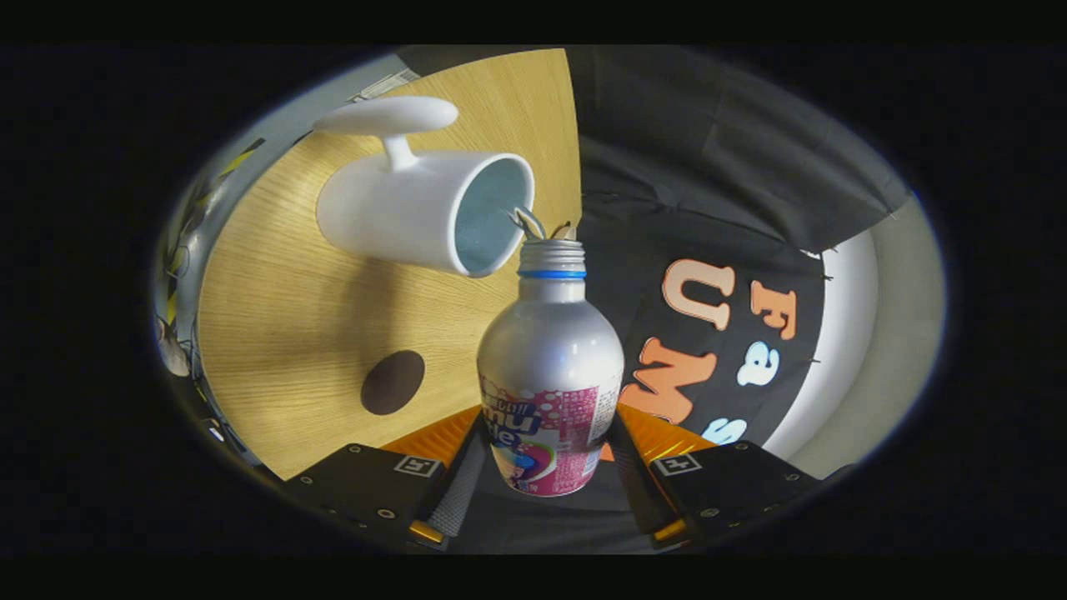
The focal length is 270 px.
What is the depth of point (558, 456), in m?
0.109
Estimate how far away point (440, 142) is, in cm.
19.1
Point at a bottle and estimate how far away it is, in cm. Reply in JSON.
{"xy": [550, 351], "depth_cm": 10.0}
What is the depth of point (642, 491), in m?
0.068
